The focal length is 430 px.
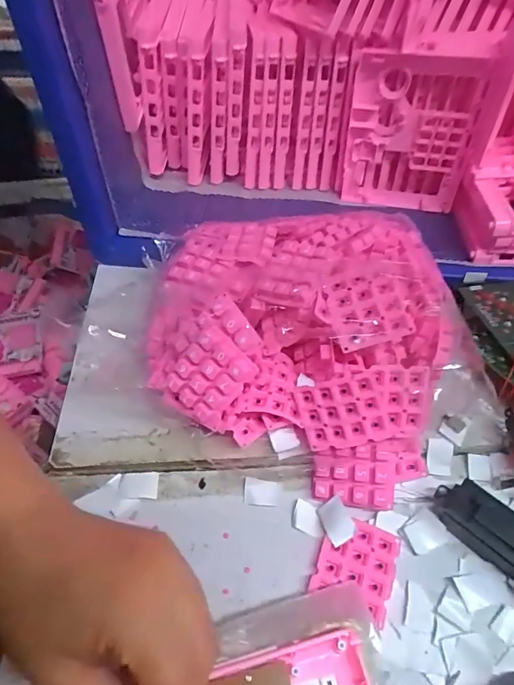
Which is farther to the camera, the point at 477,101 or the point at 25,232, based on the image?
the point at 25,232

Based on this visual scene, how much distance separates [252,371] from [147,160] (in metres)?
0.38

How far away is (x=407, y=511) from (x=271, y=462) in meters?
0.11

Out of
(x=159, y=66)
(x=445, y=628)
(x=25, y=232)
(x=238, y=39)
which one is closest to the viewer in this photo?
(x=445, y=628)

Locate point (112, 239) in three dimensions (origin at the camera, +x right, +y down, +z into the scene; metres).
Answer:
(-0.157, -0.111, 0.466)

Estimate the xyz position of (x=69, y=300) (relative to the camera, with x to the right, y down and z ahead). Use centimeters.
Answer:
(-46.2, -10.4, 105.8)

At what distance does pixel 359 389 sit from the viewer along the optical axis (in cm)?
29.8

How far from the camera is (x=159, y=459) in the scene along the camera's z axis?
0.33m

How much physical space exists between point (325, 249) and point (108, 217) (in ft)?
0.82

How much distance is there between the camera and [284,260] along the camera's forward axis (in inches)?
13.25

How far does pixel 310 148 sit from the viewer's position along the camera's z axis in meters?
0.53

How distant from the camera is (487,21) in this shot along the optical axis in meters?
0.42

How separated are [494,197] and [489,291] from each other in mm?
127

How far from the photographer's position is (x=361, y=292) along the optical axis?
0.31 meters

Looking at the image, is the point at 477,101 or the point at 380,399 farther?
the point at 477,101

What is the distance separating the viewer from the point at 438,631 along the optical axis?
0.28 meters

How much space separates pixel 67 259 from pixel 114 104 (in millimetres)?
738

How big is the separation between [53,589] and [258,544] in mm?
156

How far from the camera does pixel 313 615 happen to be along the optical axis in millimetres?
254

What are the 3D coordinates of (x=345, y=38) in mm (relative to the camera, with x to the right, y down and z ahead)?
(88, -301, 427)

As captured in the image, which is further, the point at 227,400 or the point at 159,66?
the point at 159,66

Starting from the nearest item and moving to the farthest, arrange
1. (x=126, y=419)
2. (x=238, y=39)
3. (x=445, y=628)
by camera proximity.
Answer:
(x=445, y=628) < (x=126, y=419) < (x=238, y=39)

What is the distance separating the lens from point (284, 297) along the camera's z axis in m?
0.32
